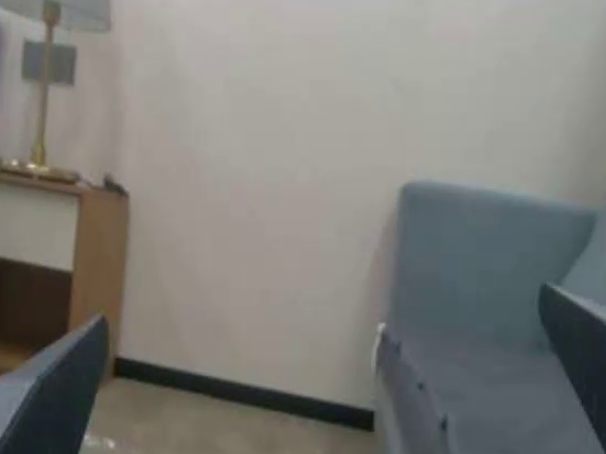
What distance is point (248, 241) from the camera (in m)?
1.658

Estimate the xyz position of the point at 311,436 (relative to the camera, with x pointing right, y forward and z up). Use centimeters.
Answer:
(2.3, 151.0, -44.3)

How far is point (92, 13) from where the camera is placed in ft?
4.722

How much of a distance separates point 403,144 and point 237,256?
0.559 metres

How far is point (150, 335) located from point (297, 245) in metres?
0.510

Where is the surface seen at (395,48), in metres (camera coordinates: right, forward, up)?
(0.270, 1.624, 0.393)

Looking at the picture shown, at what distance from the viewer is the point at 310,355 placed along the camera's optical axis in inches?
64.97

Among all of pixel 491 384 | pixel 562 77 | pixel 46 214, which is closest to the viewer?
pixel 491 384

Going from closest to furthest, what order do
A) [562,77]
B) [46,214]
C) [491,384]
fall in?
[491,384], [46,214], [562,77]

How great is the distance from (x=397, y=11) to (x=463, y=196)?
465 millimetres

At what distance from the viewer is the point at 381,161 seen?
5.349 feet

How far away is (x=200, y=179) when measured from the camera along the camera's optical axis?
1666 millimetres

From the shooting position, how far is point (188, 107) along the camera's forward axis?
1667 mm

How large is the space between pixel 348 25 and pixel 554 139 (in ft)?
2.127

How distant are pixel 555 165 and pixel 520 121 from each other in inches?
5.47

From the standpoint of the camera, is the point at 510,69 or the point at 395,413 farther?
the point at 510,69

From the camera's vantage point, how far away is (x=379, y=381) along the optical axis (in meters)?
1.123

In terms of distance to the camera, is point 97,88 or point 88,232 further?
point 97,88

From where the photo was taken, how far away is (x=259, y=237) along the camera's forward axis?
65.21 inches

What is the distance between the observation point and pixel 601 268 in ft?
3.930

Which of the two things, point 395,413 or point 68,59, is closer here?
point 395,413

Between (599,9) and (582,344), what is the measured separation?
173.7 centimetres

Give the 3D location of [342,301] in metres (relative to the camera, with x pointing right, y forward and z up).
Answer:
(0.117, 1.642, -0.170)
